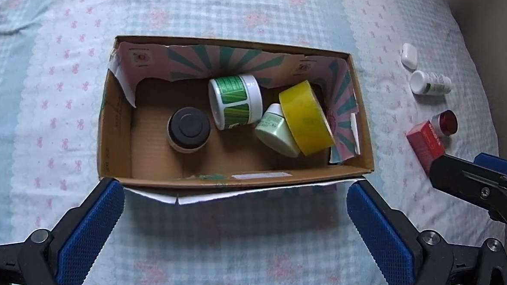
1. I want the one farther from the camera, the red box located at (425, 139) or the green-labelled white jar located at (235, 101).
the red box
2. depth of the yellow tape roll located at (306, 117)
30.6 cm
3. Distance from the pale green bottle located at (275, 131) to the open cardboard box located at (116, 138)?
19.0 cm
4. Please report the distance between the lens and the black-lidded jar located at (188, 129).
31.8 cm
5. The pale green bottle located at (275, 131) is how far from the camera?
31.9 cm
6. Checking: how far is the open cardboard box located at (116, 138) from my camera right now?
28.6 cm
